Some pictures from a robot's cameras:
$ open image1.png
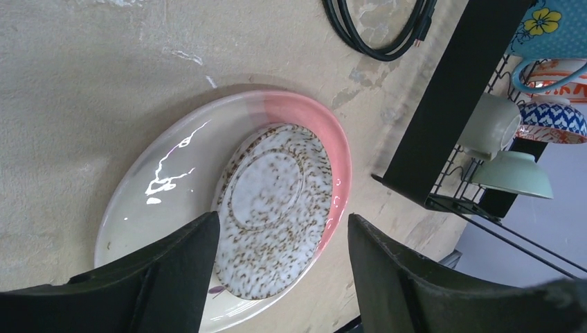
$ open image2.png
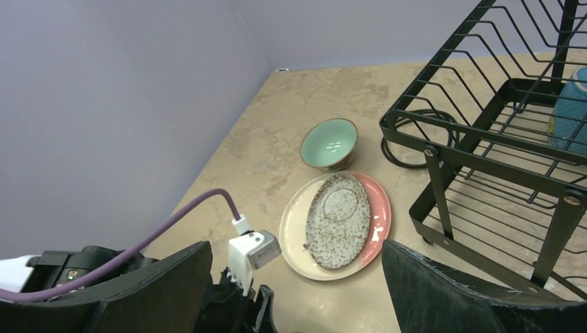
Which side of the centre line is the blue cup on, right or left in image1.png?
right

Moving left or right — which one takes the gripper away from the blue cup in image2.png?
left

